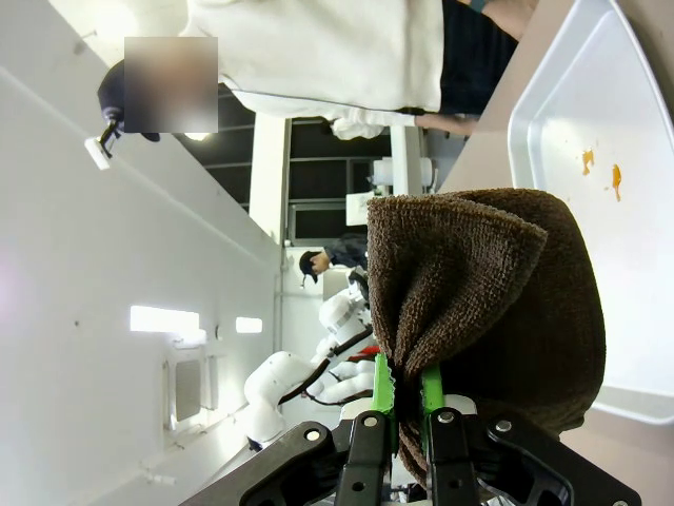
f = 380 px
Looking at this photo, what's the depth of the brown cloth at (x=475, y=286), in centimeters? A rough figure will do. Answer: 11 cm
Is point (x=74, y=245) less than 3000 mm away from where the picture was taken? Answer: yes
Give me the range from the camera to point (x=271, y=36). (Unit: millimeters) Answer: 616 mm
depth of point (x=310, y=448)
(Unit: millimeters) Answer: 93 mm
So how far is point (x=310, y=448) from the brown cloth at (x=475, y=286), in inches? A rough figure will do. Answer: 3 in
